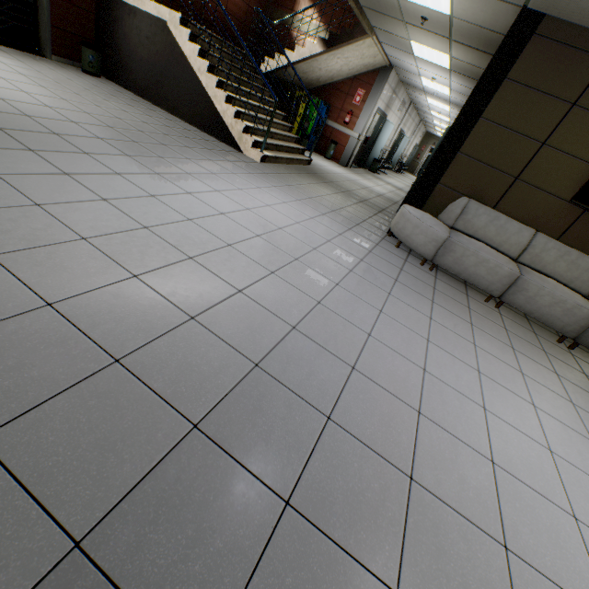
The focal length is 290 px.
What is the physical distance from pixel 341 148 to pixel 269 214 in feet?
28.1

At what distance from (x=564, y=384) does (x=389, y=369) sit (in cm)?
242

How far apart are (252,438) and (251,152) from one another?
19.7 ft

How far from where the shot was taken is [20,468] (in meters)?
0.98

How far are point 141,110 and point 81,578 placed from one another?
7.04m

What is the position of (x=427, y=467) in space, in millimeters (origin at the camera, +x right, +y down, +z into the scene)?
(724, 945, 1604)

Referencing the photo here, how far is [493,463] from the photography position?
182cm

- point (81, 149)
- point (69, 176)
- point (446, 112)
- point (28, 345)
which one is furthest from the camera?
point (446, 112)

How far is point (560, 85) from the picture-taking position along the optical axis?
12.7 feet

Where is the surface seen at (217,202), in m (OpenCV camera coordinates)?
(-0.92, -1.10, 3.51)

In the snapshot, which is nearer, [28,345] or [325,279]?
[28,345]

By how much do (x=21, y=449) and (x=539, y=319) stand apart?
5386 millimetres

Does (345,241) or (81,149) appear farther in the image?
(345,241)

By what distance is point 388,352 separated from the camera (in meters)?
2.35

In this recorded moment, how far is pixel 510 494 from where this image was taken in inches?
65.9

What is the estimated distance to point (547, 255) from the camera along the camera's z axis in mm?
4363

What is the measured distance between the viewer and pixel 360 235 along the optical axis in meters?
4.70

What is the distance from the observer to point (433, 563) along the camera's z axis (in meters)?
1.23

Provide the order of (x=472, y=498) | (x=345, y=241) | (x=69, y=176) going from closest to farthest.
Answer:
1. (x=472, y=498)
2. (x=69, y=176)
3. (x=345, y=241)

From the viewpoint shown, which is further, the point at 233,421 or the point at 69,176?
the point at 69,176

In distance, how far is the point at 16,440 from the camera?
103 centimetres

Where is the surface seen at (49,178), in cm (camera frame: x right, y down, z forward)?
(-208, -99, 250)

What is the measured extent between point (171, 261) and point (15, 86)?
4.36 meters
